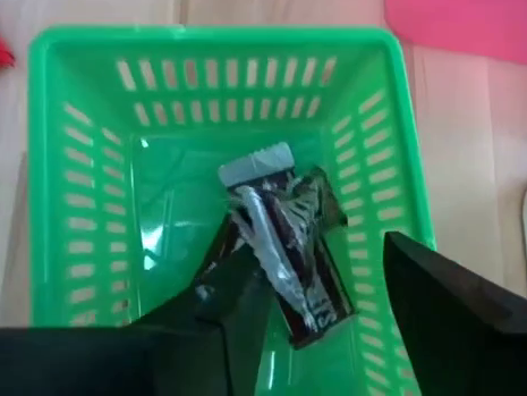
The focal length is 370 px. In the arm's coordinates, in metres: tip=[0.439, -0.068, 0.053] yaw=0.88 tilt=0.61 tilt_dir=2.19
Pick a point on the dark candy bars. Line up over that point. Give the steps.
Dark candy bars: pixel (280, 249)
Going straight down, the gripper lands at: (312, 259)
Offset right in the picture ≈ -0.013 m
Offset up in the picture ≈ 0.003 m
Picture right, in the arm's axes = (cos(yaw), sin(yaw)) = (cos(0.88), sin(0.88)) = (0.637, 0.771)
Picture up, in the arm's axes = (-sin(yaw), cos(yaw)) = (-0.771, 0.637)
Move = offset right · picture right + offset up · picture up = -0.013 · (0.637, 0.771) + 0.003 · (-0.771, 0.637) = (-0.011, -0.008) m
Goal = tip + move = (0.439, -0.068) + (-0.011, -0.008) = (0.428, -0.076) m
Distance to move = √((-0.011)² + (-0.008)²) = 0.014 m
Lined up already (within 0.02 m)? 0.014 < 0.02, so yes
